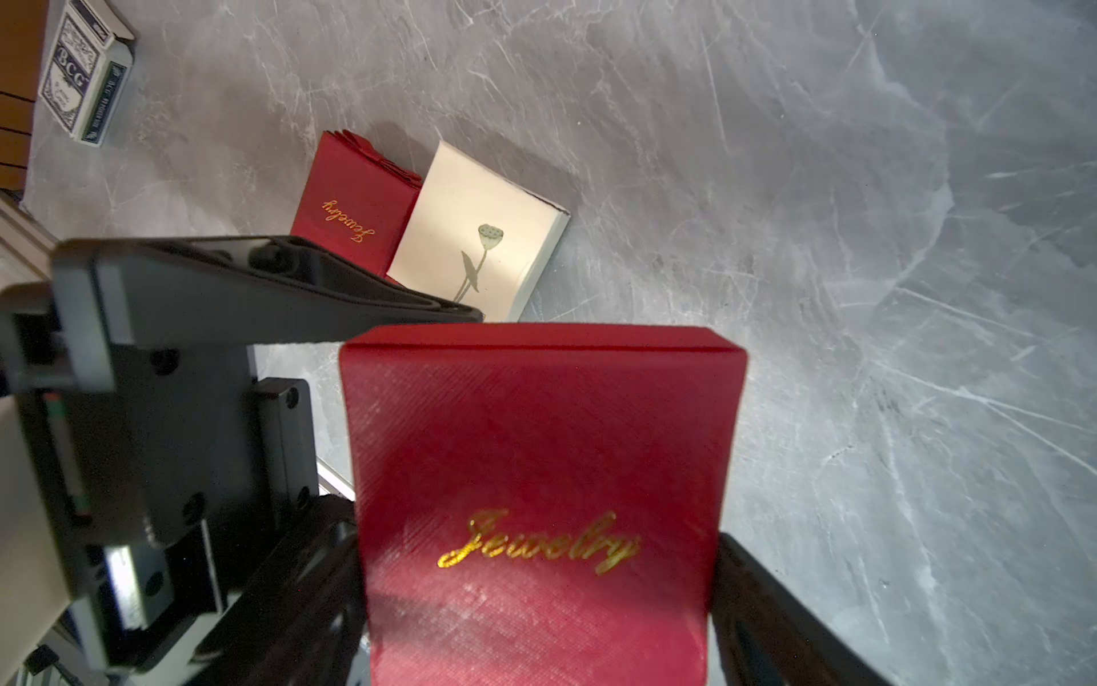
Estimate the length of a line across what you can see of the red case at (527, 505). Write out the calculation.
Physical span: about 7.7 cm
Opposite edges: (356, 505), (720, 505)
Span in pixels = 720 - 356 = 364 px
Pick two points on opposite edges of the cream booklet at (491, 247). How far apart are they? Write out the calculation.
Physical span: about 8.9 cm
Opposite edges: (414, 208), (541, 273)
Span in pixels = sqrt((541 - 414)^2 + (273 - 208)^2) = 143 px
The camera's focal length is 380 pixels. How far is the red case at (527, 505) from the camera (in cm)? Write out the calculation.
Depth = focal length * physical span / span in pixels = 380 * 7.7 / 364 = 8.0 cm
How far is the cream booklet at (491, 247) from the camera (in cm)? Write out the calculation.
Depth = focal length * physical span / span in pixels = 380 * 8.9 / 143 = 23.7 cm
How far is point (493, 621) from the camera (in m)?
0.086
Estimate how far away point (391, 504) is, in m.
0.080
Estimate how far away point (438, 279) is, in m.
0.245
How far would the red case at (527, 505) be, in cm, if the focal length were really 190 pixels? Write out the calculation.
Depth = focal length * physical span / span in pixels = 190 * 7.7 / 364 = 4.0 cm
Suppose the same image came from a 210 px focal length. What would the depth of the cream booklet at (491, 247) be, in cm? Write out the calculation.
Depth = focal length * physical span / span in pixels = 210 * 8.9 / 143 = 13.1 cm
